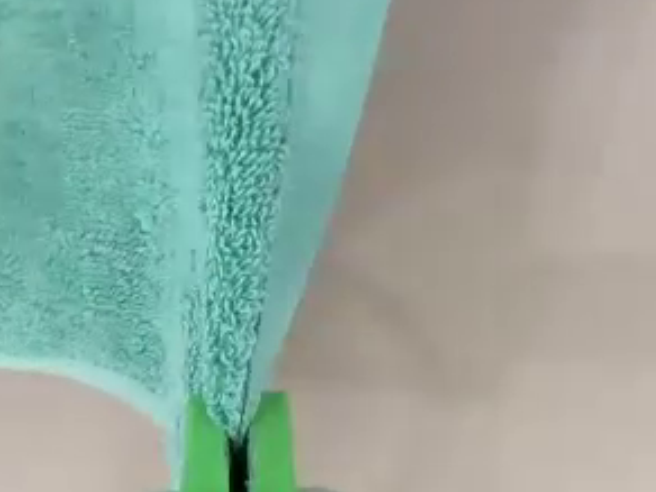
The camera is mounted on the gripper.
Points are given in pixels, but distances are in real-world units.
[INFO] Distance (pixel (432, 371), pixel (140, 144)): 10.2 cm.
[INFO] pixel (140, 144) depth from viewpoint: 20.5 cm.
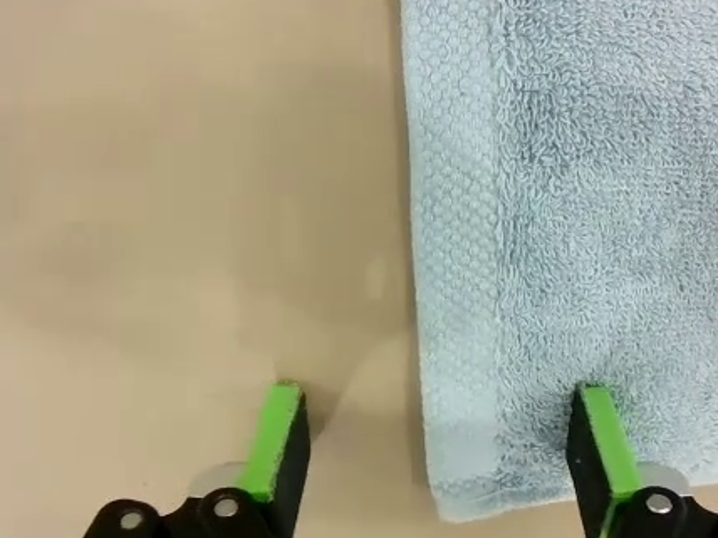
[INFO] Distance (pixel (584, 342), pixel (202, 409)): 10.0 cm.
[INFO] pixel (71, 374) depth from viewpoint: 15.8 cm.
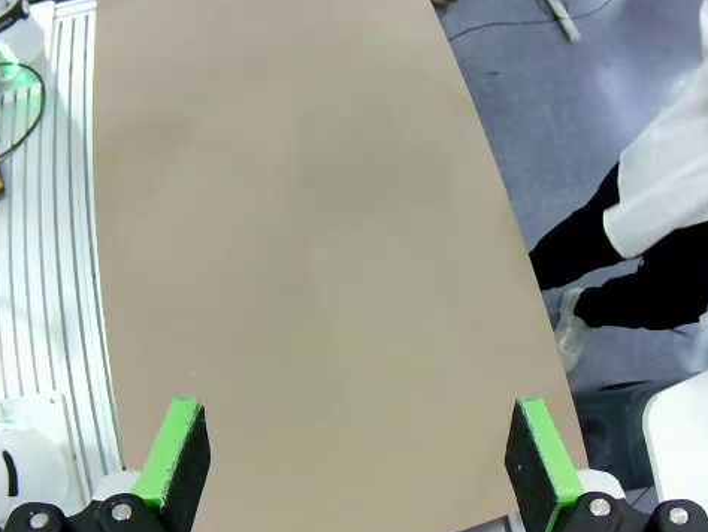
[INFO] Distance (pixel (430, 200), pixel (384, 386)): 27.5 cm.
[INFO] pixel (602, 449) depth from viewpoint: 132.3 cm.
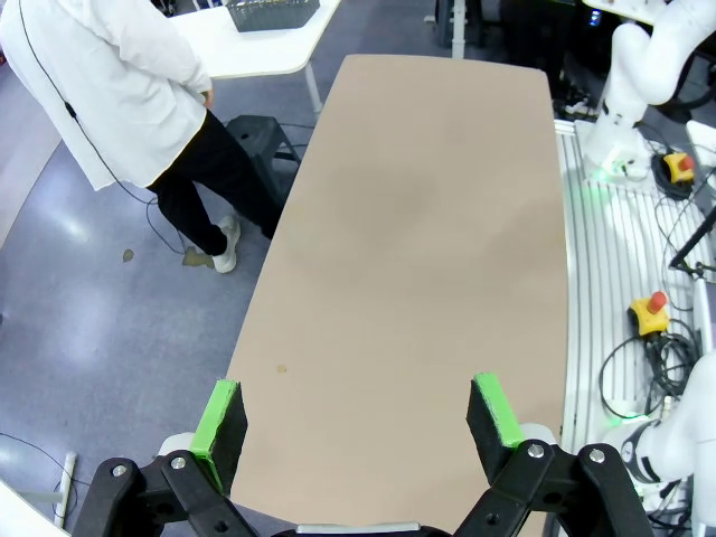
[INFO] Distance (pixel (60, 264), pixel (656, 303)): 286.3 cm.
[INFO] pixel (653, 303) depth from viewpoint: 70.7 cm.
